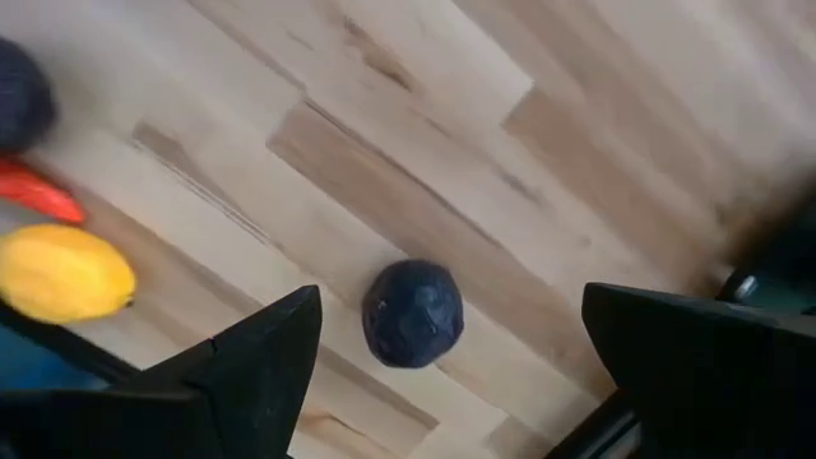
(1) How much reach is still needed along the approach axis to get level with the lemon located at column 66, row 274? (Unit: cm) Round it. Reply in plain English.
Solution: Along the tool axis, the lemon located at column 66, row 274 sits beyond the tool tip by 11 centimetres.
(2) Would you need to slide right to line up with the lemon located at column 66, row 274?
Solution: No
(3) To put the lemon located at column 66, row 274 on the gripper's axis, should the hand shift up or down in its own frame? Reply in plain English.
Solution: In the gripper's frame, the vertical direction toward the lemon located at column 66, row 274 is down.
